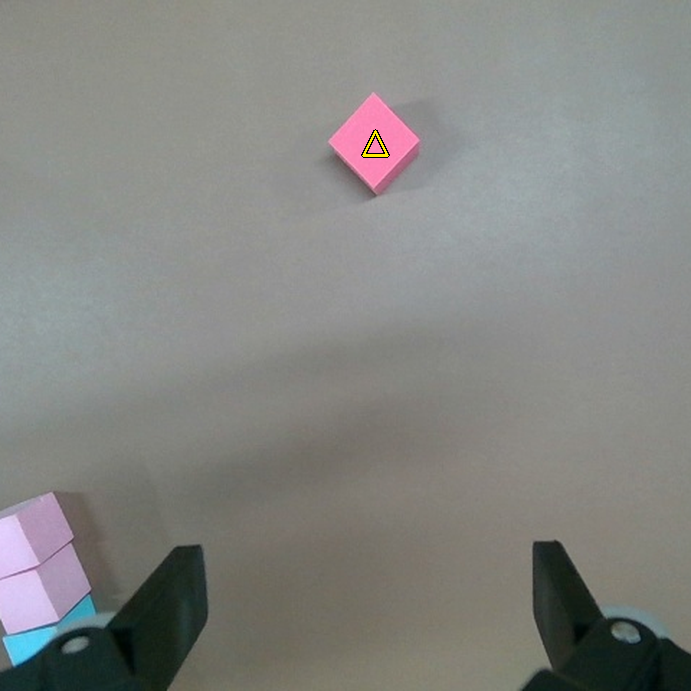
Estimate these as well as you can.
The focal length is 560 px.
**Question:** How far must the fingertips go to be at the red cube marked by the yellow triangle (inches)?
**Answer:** 16.2 inches

